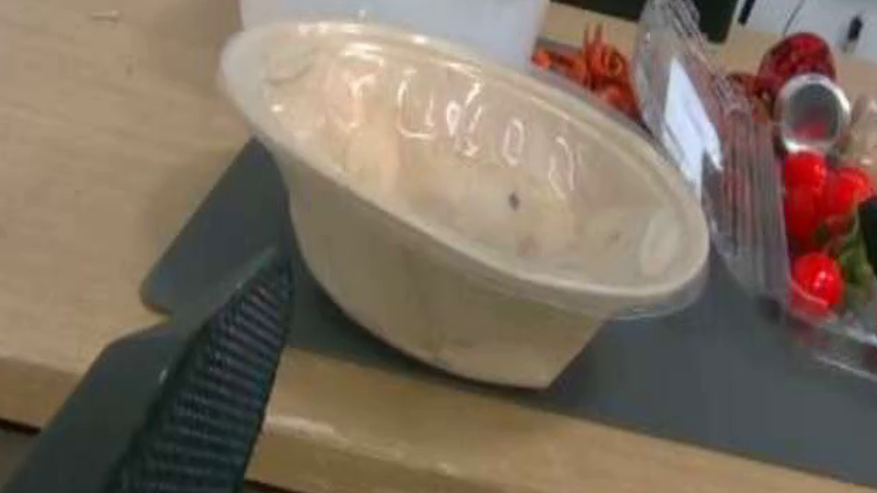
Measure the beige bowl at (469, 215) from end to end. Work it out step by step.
Physical span ≈ 14.7 cm
Endpoints: (253, 129), (685, 302)
Span in the image = √((685 - 253)² + (302 - 129)²) = 465 px
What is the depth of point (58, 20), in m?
0.42
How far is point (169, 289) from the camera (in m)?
0.26
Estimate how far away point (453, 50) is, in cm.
33.1
